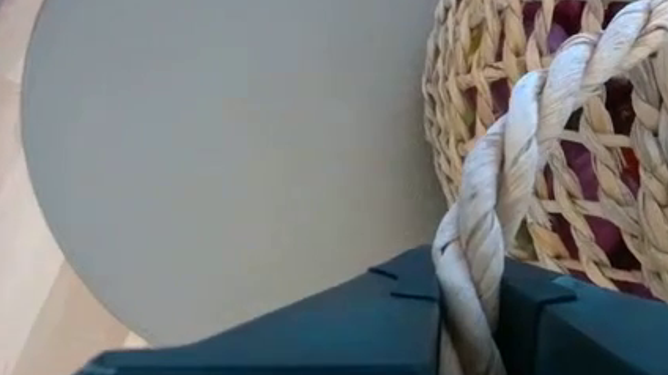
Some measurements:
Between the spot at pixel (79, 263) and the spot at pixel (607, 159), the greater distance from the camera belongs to the spot at pixel (79, 263).
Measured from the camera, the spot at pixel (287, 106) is 32.8 cm away.
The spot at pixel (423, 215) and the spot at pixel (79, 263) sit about 19.8 cm from each other.
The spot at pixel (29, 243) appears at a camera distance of 30.5 cm.
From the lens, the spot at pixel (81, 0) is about 33.7 cm away.
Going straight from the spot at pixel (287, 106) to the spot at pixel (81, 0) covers 14.3 cm.
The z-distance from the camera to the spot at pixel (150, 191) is 31.3 cm.
